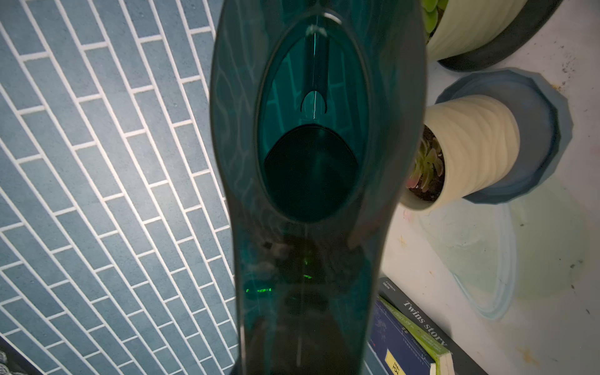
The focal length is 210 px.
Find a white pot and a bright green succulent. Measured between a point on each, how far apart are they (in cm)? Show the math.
White pot: at (472, 124), depth: about 19.6 cm
Bright green succulent: at (428, 162), depth: about 22.9 cm
Difference across the image: about 3.4 cm
Depth difference = 22.9 - 19.6 = 3.3 cm
Straight-line distance = sqrt(difference across the image^2 + depth difference^2) = sqrt(3.4^2 + 3.3^2) = 4.7 cm
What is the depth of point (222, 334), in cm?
58.2
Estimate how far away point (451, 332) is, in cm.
38.2
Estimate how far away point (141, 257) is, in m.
0.46
